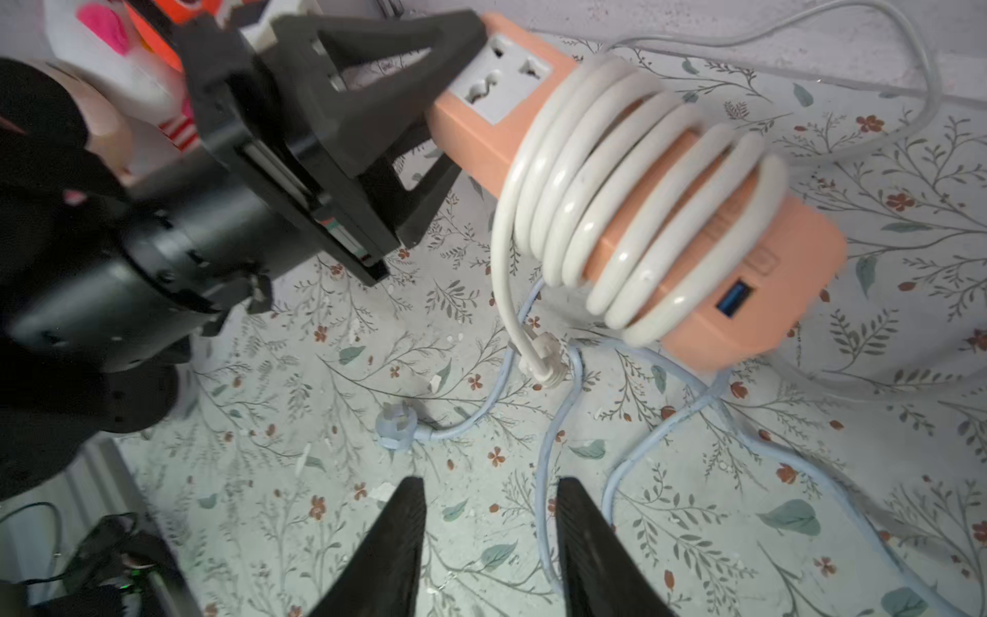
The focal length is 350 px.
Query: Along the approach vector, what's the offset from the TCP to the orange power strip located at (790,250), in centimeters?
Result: 3.5 cm
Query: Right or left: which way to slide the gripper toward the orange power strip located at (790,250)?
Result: right
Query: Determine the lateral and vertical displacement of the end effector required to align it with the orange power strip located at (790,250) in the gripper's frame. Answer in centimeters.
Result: 8.8 cm to the right, 5.5 cm up
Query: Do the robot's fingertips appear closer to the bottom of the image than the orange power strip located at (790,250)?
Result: yes
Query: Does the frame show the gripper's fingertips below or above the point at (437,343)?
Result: below
